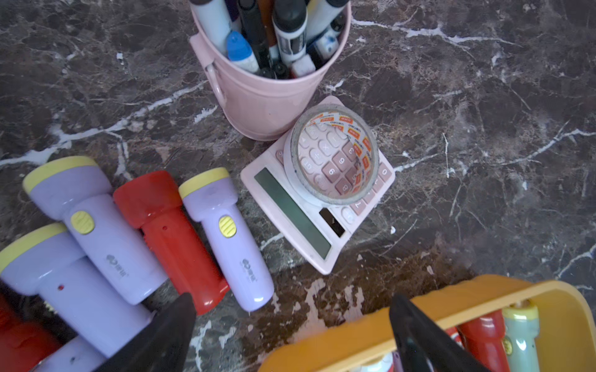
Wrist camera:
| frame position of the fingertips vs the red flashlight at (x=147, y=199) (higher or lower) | Lower. |
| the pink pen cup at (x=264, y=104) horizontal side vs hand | Left. |
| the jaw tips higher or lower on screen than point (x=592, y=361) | Higher. |
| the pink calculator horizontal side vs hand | Right. |
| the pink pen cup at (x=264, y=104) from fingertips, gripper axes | Left by 0.020 m, up by 0.070 m, forward by 0.089 m. |
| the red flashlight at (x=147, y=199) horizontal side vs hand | Left. |
